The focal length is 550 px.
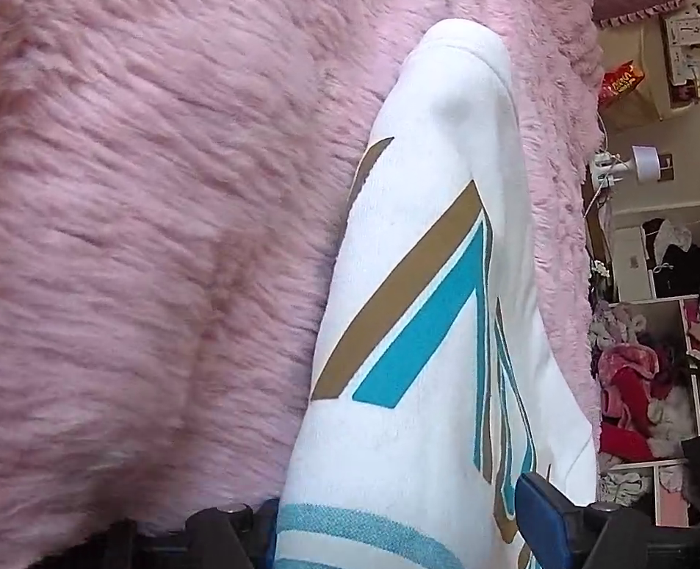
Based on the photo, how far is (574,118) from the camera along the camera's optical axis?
107.1 cm

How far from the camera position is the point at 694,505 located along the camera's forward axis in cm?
161.7

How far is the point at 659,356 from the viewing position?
210.8cm

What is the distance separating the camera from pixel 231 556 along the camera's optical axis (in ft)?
0.259

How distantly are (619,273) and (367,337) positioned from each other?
2.655 meters

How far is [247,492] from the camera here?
0.107 meters

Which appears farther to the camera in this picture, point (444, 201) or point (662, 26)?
point (662, 26)

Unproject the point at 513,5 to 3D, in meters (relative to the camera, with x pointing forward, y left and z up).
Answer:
(0.569, -0.180, 0.337)

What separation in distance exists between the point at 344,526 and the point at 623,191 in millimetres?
2731

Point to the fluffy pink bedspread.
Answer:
(85, 230)

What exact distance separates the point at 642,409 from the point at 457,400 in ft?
7.239

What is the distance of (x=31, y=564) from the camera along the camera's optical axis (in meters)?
0.068

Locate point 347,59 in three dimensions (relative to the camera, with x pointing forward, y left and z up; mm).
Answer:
(148, 2, 64)

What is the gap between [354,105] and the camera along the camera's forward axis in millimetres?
146

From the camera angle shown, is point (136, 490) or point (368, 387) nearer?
point (136, 490)

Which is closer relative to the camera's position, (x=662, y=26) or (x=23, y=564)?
(x=23, y=564)

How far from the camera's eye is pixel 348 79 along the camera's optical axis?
147mm

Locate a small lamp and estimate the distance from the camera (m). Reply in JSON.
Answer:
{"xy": [643, 164], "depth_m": 1.293}

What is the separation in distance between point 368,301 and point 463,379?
27 millimetres

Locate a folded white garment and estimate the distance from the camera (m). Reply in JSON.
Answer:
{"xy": [430, 303], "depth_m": 0.118}
